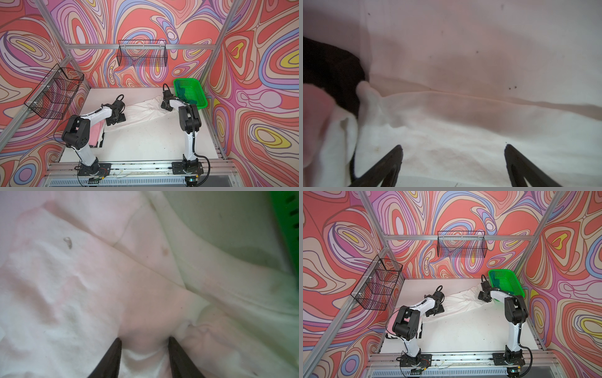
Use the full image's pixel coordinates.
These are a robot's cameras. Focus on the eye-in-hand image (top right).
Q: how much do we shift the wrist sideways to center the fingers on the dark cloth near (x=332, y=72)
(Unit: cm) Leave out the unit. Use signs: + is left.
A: 11
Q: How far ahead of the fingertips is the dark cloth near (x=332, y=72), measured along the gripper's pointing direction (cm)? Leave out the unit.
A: 4
